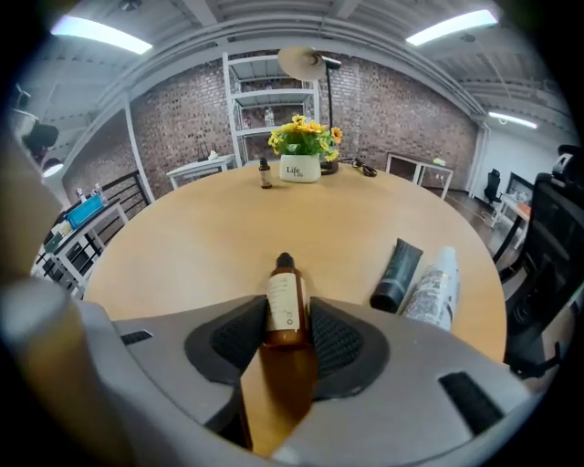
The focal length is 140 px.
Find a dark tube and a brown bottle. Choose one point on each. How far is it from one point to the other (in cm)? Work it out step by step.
Dark tube: pixel (392, 287), depth ~ 8.8 cm
Brown bottle: pixel (286, 328), depth ~ 8.4 cm
Difference in the image plane ~ 8.7 cm
Depth difference = 8.8 - 8.4 = 0.4 cm
Straight-line distance = sqrt(difference in the image plane**2 + depth difference**2) = sqrt(8.7**2 + 0.4**2) = 8.7 cm
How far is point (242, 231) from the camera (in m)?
0.212
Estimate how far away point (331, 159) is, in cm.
33.2
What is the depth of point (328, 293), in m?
0.119
